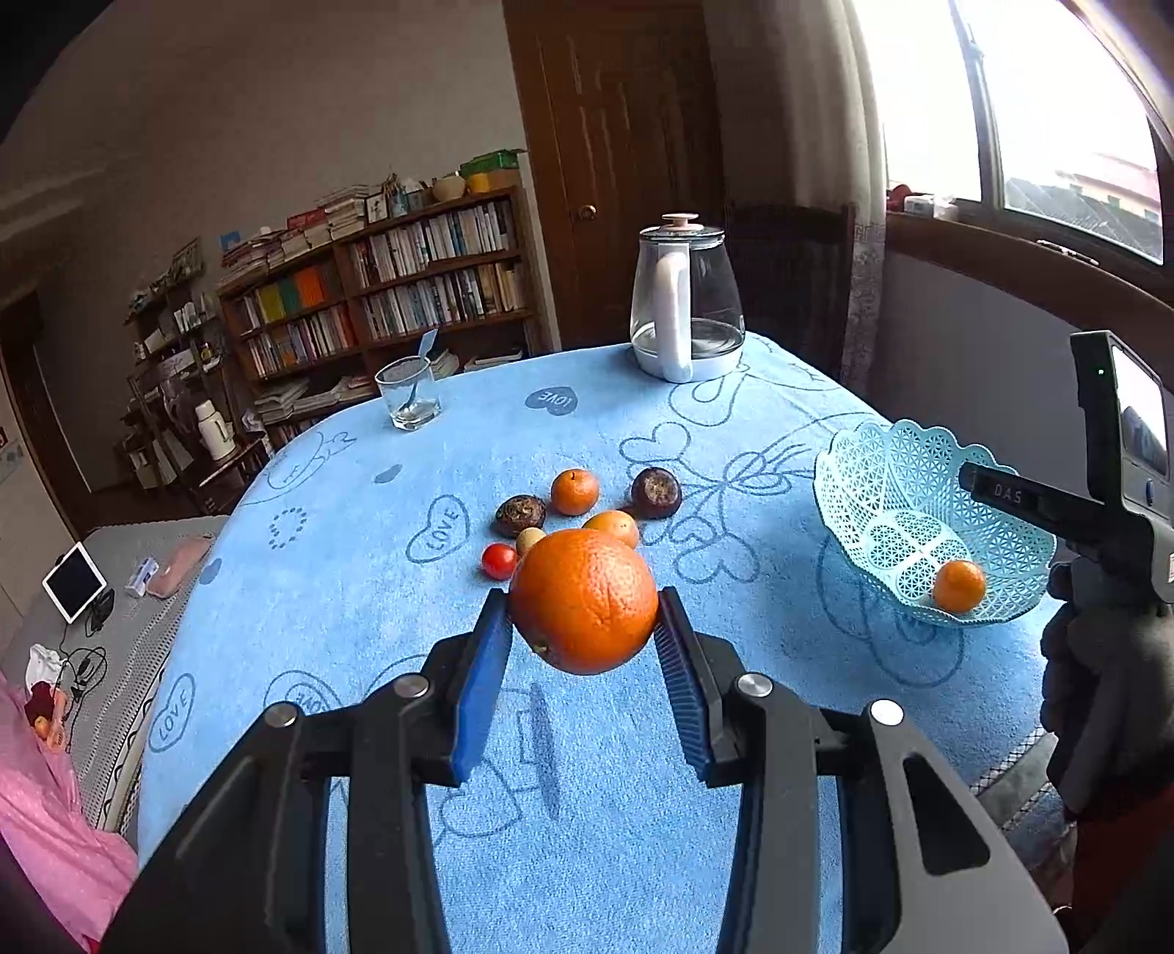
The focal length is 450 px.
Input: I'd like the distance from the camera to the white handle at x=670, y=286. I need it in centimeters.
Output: Approximately 43.6 centimeters.
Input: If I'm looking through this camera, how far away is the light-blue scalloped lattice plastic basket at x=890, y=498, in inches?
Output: Approximately 12.8 inches.
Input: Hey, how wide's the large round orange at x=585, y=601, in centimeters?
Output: Around 3.5 centimeters across.
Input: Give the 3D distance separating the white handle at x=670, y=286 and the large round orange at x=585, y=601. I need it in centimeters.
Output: The distance is about 42.0 centimeters.
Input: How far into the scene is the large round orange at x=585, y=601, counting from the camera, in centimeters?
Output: About 9.9 centimeters.
